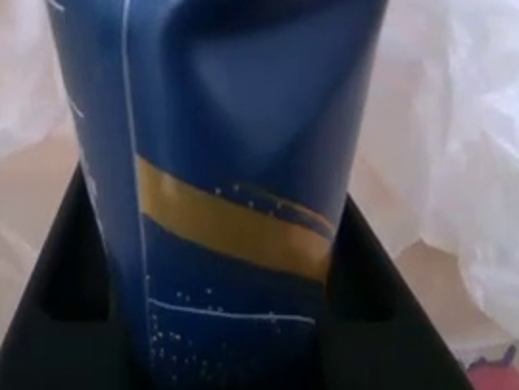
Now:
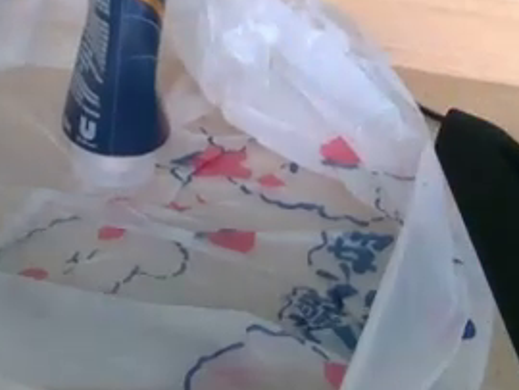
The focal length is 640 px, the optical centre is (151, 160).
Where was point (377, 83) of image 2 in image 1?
out of view
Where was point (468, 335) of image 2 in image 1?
out of view
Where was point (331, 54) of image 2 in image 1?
out of view
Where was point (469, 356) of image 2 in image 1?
out of view
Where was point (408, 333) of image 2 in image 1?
out of view
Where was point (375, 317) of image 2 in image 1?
out of view
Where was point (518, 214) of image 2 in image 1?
on the gripper
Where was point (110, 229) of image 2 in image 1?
out of view
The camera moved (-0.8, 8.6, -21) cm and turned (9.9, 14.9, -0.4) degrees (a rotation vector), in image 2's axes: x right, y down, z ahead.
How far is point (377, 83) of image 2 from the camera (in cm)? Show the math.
Match in image 1: out of view, so can't triangulate
Depth by eye ≈ 35.4 cm
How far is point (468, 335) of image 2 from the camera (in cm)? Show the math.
Match in image 1: out of view, so can't triangulate
Depth by eye ≈ 24.0 cm
